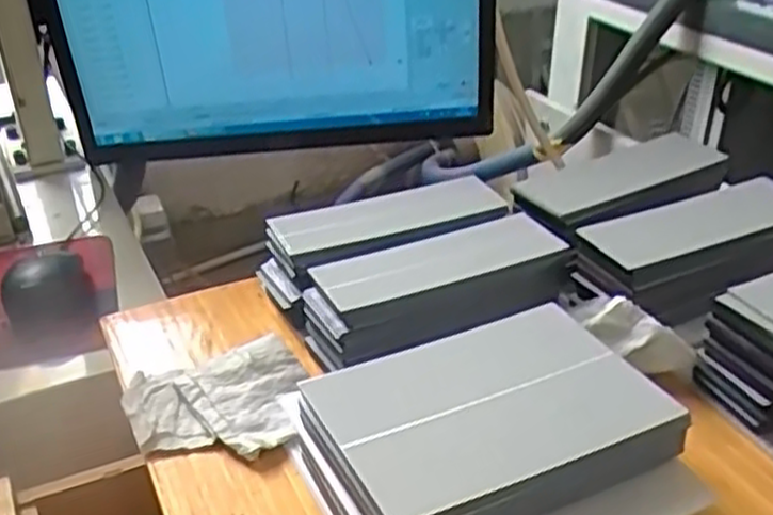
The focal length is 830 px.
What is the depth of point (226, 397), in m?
0.468
